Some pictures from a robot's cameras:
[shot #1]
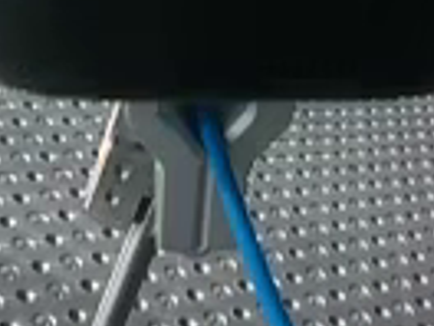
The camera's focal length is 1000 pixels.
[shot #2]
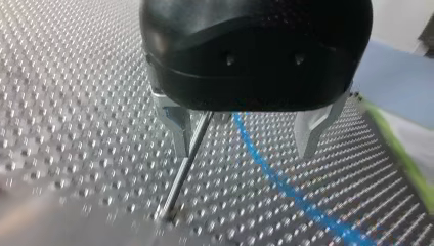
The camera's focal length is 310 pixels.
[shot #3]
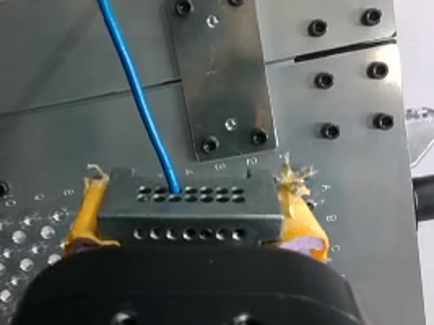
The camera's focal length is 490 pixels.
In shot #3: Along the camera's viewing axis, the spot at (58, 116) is 12.0 inches out.
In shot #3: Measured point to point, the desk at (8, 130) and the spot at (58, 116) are 1.3 inches apart.
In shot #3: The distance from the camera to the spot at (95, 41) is 11.6 inches.
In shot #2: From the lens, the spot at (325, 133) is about 21.7 inches away.
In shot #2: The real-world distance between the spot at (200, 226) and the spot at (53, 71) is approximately 10.5 inches.
